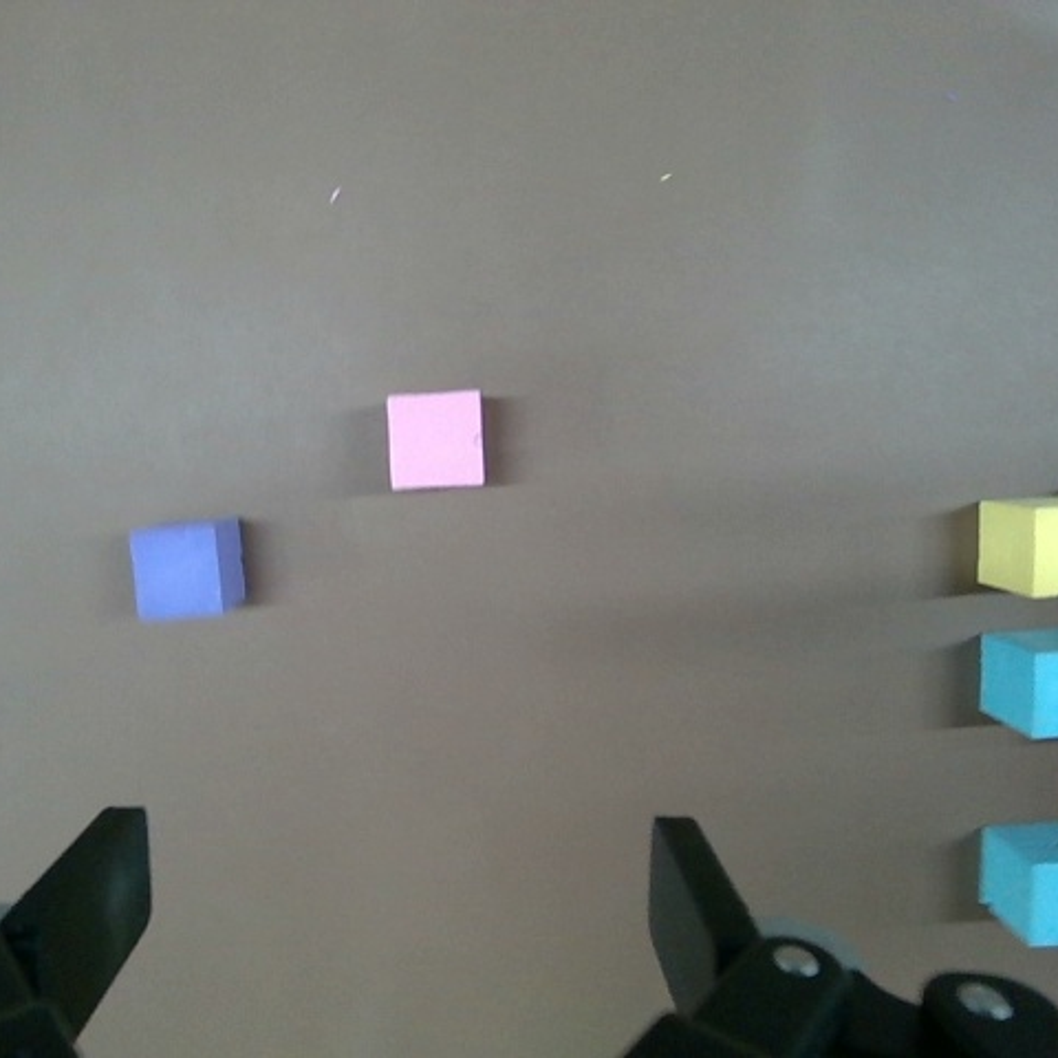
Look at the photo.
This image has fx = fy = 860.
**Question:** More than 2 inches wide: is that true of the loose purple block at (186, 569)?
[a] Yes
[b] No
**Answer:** [a] Yes

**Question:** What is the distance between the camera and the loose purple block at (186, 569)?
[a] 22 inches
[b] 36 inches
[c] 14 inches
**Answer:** [a] 22 inches

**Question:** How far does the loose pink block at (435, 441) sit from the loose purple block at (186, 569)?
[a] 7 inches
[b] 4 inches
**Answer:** [a] 7 inches

